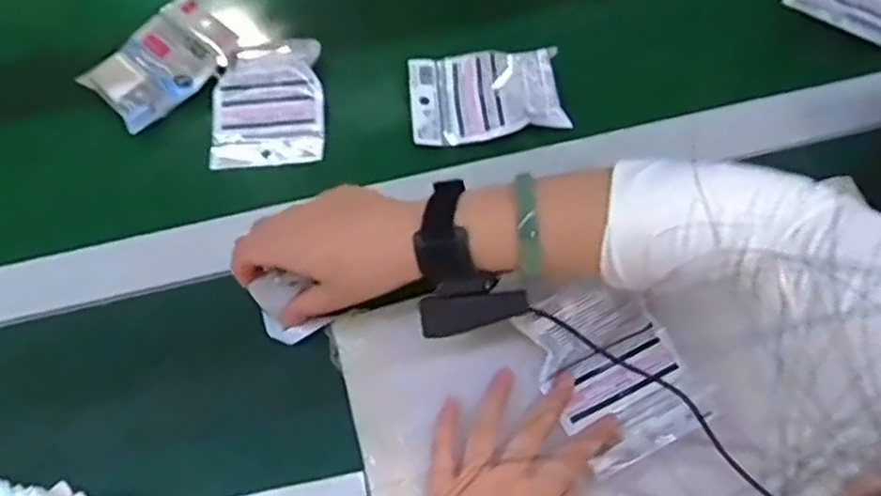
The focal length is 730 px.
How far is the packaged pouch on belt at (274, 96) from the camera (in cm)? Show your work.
Opposite edges: (272, 43), (271, 166)
Real size ≈ 11.0 cm
Size in the image = sqrt((272 - 271)^2 + (166 - 43)^2) = 123 px
Depth = focal length * real size / size in the image = 730 * 11.0 / 123 = 65.3 cm
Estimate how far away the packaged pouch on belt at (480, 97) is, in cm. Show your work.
Opposite edges: (410, 105), (557, 88)
Real size ≈ 12.9 cm
Size in the image = sqrt((557 - 410)^2 + (105 - 88)^2) = 148 px
Depth = focal length * real size / size in the image = 730 * 12.9 / 148 = 63.6 cm
